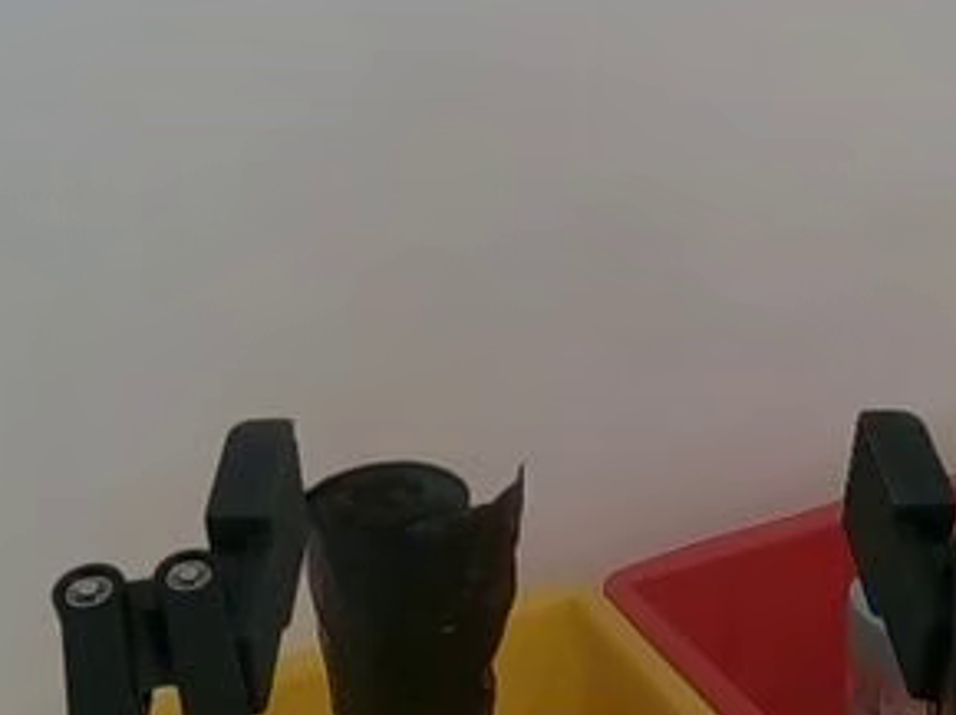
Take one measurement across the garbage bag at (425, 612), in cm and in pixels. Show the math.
Physical size ≈ 5.2 cm
Edges: (318, 612), (509, 612)
Size in the image = 509 - 318 = 191 px
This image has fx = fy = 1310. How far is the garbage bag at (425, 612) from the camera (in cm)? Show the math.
Distance from the camera = focal length × physical size / size in the image = 1310 × 5.2 / 191 = 35.7 cm
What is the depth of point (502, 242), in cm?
51.2
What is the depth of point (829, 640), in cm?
53.9
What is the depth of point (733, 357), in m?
0.573
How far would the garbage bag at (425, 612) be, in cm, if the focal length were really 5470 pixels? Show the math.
Distance from the camera = focal length × physical size / size in the image = 5470 × 5.2 / 191 = 148.9 cm
